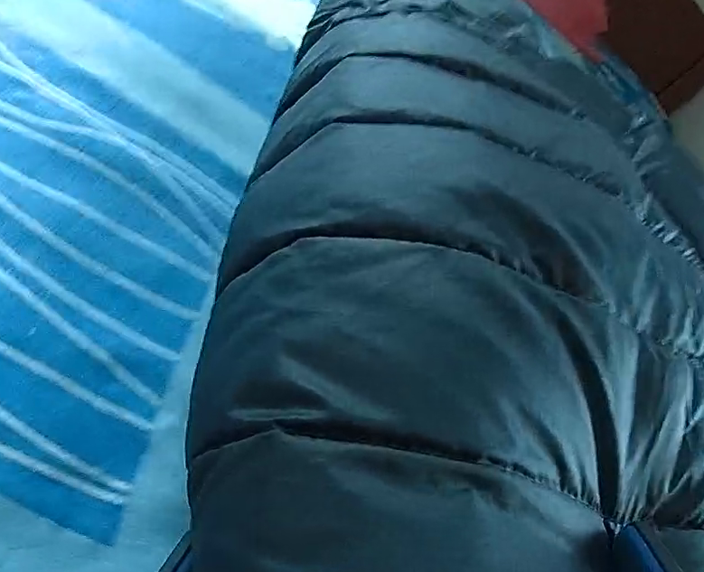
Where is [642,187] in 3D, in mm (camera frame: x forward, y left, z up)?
(157, -90, 35)

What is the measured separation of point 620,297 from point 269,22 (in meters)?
0.262

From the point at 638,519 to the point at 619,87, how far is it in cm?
144.3

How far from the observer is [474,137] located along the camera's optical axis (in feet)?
0.452

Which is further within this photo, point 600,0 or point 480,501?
point 600,0

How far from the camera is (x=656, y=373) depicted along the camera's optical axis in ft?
0.380

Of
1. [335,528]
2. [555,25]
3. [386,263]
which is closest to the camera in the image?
[335,528]

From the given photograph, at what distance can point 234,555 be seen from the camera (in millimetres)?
83

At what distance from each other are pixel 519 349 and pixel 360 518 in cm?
4.5

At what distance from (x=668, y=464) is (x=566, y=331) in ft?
0.138

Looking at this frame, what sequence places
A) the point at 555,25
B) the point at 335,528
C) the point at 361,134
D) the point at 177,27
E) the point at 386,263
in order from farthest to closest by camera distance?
the point at 555,25 > the point at 177,27 > the point at 361,134 > the point at 386,263 > the point at 335,528

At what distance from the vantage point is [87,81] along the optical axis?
7.27 inches

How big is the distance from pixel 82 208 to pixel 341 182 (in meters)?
0.088

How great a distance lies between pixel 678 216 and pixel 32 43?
242mm

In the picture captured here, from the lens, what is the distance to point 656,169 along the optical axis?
0.557 ft

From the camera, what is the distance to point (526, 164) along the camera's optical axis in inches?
5.34

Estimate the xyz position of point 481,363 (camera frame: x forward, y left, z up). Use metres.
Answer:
(0.098, -0.023, -0.014)

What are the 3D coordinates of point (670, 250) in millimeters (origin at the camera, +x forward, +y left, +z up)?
(144, -92, 14)

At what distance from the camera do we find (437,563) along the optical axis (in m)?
0.079

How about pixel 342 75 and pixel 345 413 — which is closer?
pixel 345 413

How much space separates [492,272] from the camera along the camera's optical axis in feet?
0.360

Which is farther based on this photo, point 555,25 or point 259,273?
point 555,25

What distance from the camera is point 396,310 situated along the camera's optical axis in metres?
0.103
